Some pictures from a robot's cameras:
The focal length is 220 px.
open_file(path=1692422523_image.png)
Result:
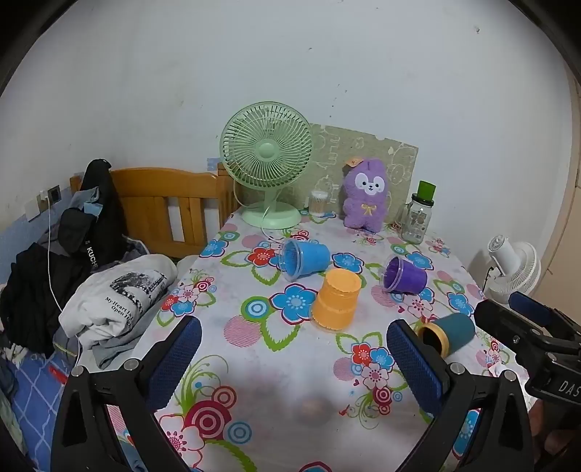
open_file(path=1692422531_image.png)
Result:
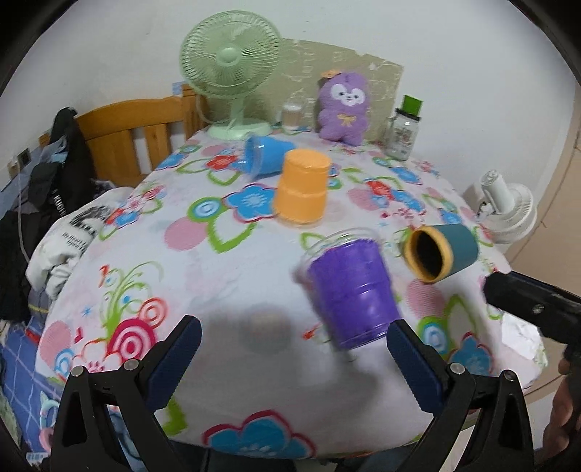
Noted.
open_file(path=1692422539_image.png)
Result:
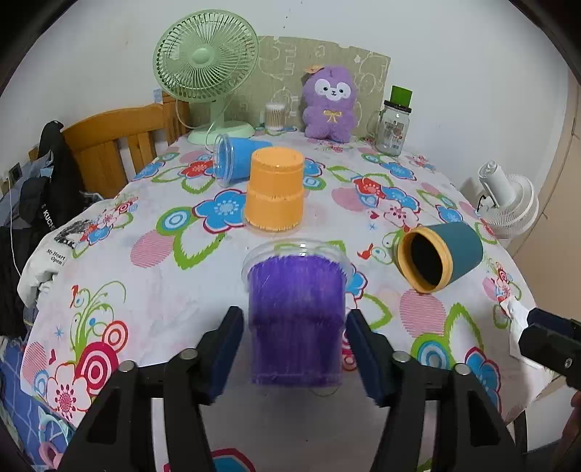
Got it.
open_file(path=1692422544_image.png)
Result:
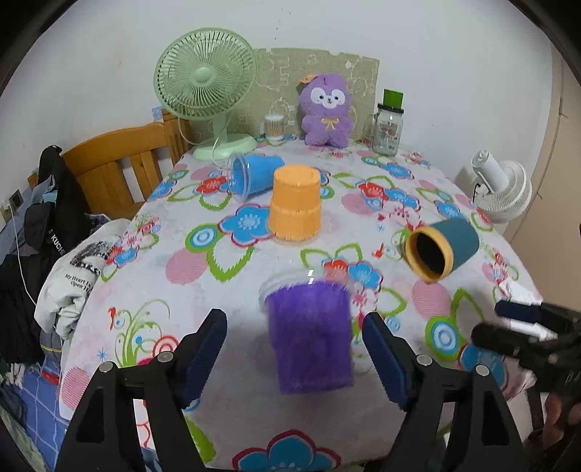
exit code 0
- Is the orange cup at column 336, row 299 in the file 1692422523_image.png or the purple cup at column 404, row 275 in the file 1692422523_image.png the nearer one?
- The orange cup
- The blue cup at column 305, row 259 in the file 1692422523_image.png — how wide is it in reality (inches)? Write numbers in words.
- Three inches
